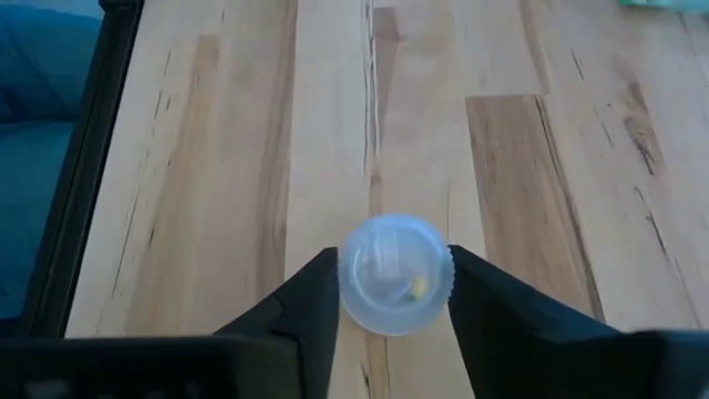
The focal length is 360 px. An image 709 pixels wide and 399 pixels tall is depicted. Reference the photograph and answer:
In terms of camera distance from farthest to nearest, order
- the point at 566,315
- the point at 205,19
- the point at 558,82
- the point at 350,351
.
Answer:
1. the point at 205,19
2. the point at 558,82
3. the point at 350,351
4. the point at 566,315

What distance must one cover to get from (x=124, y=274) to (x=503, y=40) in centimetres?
22.1

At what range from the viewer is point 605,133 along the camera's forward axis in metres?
0.171

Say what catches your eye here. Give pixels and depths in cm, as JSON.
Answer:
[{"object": "pale bottle", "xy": [394, 275], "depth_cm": 9.4}]

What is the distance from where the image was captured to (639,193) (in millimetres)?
160

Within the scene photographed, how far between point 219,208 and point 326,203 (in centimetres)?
5.0

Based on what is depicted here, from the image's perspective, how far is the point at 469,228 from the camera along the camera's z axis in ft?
0.522

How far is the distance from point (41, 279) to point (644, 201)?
0.901 feet

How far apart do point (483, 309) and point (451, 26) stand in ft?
0.562

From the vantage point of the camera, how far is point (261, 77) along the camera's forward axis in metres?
0.192

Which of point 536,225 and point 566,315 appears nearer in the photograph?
point 566,315

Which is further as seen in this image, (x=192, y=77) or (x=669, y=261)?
(x=192, y=77)

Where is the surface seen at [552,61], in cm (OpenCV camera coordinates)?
(9.9, -7.3, 18.6)

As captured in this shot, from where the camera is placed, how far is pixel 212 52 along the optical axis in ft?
0.656

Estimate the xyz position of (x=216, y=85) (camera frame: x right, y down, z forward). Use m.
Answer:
(-0.078, -0.062, 0.192)

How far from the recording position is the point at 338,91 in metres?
0.187

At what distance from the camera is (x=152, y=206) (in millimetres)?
171

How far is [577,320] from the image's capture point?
63mm
